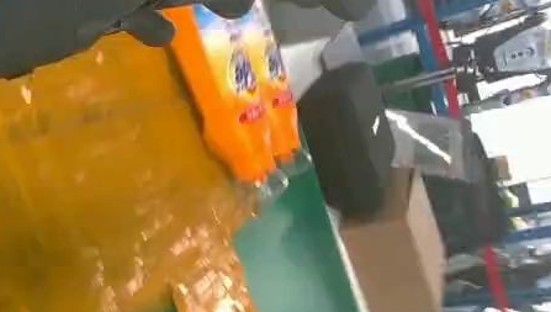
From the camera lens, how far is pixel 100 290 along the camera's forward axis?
0.387 meters

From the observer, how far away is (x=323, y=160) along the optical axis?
2.833 ft

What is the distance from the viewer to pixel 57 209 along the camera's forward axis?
365 millimetres

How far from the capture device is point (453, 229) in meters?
2.337

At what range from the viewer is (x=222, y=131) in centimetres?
54.4

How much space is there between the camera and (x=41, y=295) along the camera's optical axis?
1.104 feet

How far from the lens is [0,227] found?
0.320 m

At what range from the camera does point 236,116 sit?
1.778 feet

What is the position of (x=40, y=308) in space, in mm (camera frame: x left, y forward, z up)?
(152, 334, -98)

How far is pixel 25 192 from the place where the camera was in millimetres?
343
